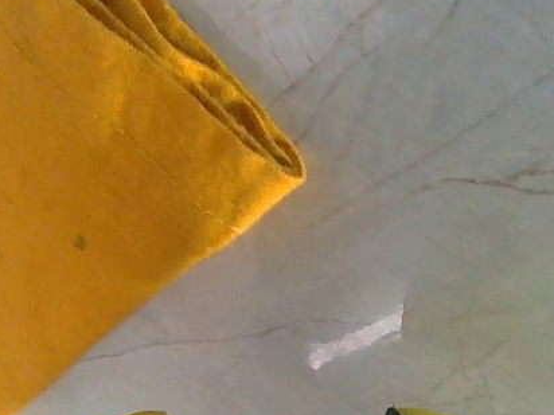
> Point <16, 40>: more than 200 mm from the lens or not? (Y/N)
N
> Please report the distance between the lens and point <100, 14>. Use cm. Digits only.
8.1
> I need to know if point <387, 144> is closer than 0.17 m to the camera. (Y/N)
Y
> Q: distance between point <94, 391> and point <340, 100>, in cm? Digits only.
10.3
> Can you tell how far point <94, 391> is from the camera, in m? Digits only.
0.136
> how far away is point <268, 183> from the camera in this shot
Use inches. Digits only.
3.3
